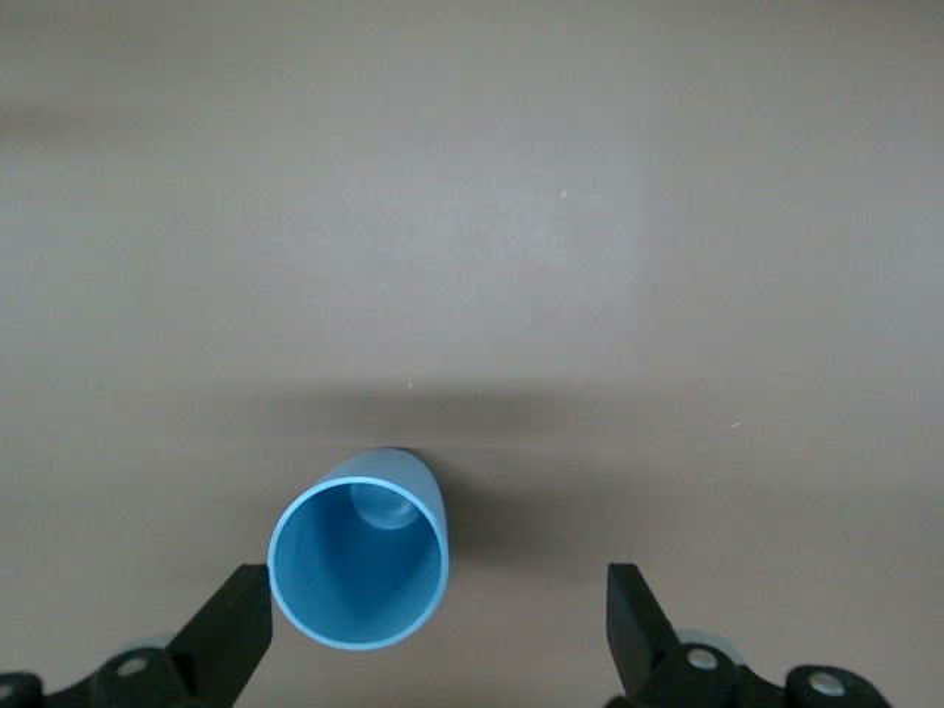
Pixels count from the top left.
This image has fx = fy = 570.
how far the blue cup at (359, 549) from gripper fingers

About 18.7 centimeters straight-line.

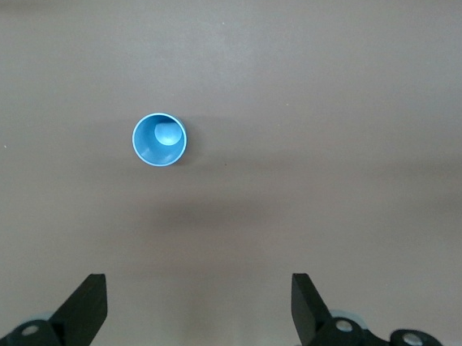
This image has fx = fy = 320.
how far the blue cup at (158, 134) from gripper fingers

About 41.5 centimeters straight-line.

